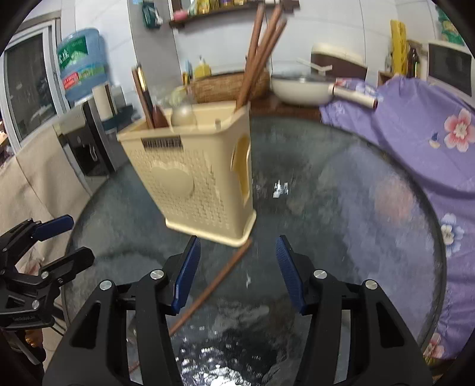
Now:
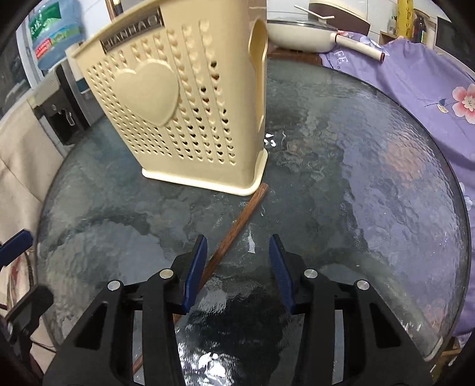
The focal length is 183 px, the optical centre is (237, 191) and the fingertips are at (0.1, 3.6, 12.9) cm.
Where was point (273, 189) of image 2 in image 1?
[256, 242]
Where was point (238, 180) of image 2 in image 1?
[232, 236]
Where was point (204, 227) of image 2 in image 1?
[208, 267]
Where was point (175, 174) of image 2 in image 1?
[190, 227]
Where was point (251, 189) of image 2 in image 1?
[241, 242]
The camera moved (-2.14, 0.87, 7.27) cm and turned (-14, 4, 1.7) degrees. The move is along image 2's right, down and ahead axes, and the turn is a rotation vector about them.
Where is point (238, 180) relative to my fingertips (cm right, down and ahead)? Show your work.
Same point in image 1: (232, 236)
Lens distortion: small
Corrected for the turn = (232, 236) rotated by (14, -4, -1.7) degrees = (220, 191)
Shift in x = 220 − 238 = -18 px
Pixels from centre = 220 − 237 = -17 px
Depth = (focal length × move right − pixels from centre × move ahead) / shift = (183 × (-2.14) − (-17) × 7.27) / (-18) = (-391.62 − (-123.59)) / (-18) = -268.03 / (-18) = 14.9 cm
Right of the camera = (x − centre x) × depth / focal length = (238 − 237) × 14.9 / 183 = 0.1 cm
Down from the camera = (y − centre y) × depth / focal length = (180 − 191) × 14.9 / 183 = -0.9 cm
Offset = (right, down, depth) − fingertips = (0.1, -0.9, 14.9) − (0.1, 3.6, 12.9) = (0.0, -4.5, 2.0) cm
If I closed now, would that point be between the fingertips? no
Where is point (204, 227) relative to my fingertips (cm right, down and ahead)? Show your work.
Same point in image 1: (208, 267)
Lens distortion: small
Corrected for the turn = (208, 267) rotated by (14, -4, -1.7) degrees = (199, 220)
Shift in y = 220 − 227 = -7 px, too small to triangulate
Estimated depth ≈ 14.7 cm
Right of the camera = (x − centre x) × depth / focal length = (204 − 237) × 14.7 / 183 = -2.7 cm
Down from the camera = (y − centre y) × depth / focal length = (227 − 191) × 14.7 / 183 = 2.9 cm
Offset = (right, down, depth) − fingertips = (-2.7, 2.9, 14.7) − (0.1, 3.6, 12.9) = (-2.8, -0.7, 1.8) cm
If I closed now, would that point be between the fingertips? no
